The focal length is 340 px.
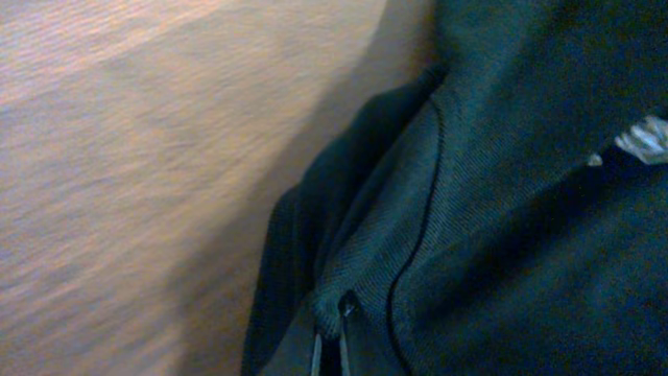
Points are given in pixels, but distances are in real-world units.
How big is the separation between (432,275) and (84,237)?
0.383 feet

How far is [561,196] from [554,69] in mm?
58

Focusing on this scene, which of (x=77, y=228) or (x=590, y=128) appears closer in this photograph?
(x=77, y=228)

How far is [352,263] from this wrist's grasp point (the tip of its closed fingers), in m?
0.014

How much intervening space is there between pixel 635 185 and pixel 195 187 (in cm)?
17.5

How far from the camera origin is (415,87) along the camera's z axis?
0.439 feet

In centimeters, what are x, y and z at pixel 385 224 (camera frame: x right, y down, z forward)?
(1.6, 1.1, 10.6)

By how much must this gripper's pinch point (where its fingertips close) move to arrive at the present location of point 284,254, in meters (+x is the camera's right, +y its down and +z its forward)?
(-0.016, -0.012, 0.018)

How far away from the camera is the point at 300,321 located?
74 mm

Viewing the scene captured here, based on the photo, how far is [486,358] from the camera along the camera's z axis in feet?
0.382

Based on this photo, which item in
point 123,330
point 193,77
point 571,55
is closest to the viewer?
point 123,330

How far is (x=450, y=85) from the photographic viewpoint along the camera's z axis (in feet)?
0.416

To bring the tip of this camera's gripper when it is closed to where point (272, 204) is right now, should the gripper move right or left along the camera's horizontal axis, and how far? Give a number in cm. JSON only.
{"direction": "left", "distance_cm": 2.1}

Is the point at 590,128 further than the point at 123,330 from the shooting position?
Yes

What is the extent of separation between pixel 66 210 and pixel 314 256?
0.083m

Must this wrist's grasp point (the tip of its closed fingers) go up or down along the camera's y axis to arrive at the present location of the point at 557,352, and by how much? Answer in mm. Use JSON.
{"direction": "down", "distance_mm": 25}

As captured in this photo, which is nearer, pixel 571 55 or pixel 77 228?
pixel 77 228

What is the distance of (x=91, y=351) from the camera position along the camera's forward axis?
10.0cm

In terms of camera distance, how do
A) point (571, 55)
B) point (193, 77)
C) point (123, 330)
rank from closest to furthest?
point (123, 330), point (193, 77), point (571, 55)

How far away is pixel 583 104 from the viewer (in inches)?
5.71

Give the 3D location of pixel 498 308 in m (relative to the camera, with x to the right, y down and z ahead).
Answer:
(0.058, 0.043, 0.120)

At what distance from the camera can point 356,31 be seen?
0.486 ft

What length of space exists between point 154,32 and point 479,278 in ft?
0.511

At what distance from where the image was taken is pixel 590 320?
0.409 feet

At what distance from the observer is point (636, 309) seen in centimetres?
12.8

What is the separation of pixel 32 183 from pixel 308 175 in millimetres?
91

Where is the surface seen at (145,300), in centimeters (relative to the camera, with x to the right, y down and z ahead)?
(-6.0, 3.5, 10.6)
